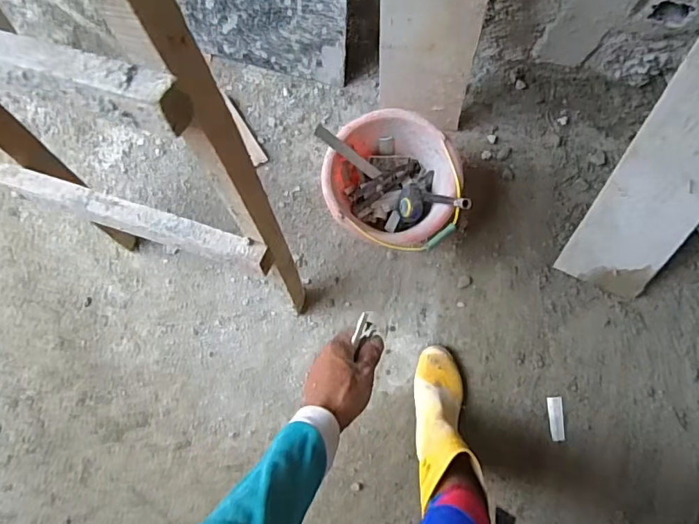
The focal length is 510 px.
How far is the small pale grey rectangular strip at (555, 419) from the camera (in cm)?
117.9
